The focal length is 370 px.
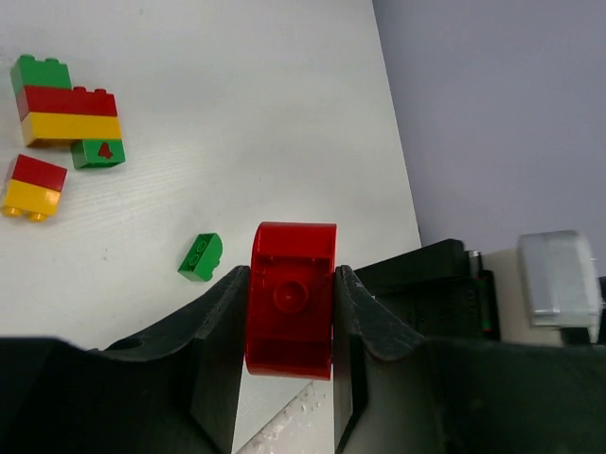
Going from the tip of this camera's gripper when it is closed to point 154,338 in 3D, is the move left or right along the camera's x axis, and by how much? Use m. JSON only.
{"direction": "left", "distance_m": 0.025}

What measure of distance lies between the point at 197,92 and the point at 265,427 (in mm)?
401

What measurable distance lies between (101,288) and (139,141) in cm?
14.2

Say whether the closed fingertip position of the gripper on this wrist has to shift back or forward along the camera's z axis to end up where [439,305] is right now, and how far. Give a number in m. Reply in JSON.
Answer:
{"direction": "forward", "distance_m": 0.076}

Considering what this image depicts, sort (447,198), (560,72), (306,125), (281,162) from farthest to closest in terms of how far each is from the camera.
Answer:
(447,198), (560,72), (306,125), (281,162)

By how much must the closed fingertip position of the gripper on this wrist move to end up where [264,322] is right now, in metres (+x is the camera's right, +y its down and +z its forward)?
(-0.007, 0.015, -0.017)

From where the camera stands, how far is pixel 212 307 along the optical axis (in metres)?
0.10

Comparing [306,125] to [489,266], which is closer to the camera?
[489,266]

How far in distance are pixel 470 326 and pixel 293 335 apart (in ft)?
0.39

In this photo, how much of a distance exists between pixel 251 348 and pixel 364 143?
0.56 metres

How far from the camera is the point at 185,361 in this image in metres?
0.07

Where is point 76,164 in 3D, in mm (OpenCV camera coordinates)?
(-187, -58, 308)

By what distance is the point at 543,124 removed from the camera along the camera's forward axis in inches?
24.10

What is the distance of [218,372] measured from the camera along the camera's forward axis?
0.10 meters

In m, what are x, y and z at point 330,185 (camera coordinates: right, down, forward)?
(0.048, -0.072, 0.567)

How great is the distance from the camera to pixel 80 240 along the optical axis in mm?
313

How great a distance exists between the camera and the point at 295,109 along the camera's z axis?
51.7cm

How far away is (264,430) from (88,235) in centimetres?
30.7

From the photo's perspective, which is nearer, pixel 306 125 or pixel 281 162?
pixel 281 162

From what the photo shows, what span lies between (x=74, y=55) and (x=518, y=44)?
64.1 centimetres

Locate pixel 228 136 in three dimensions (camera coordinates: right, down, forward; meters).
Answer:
(-0.082, -0.112, 0.431)

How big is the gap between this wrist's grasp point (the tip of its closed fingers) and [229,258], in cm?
28.5

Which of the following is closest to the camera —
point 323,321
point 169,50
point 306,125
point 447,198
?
point 323,321

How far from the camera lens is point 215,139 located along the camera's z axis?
1.371 feet

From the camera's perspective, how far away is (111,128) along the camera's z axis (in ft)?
1.00

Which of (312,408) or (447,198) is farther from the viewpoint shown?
(447,198)

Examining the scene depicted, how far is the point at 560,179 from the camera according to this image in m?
0.62
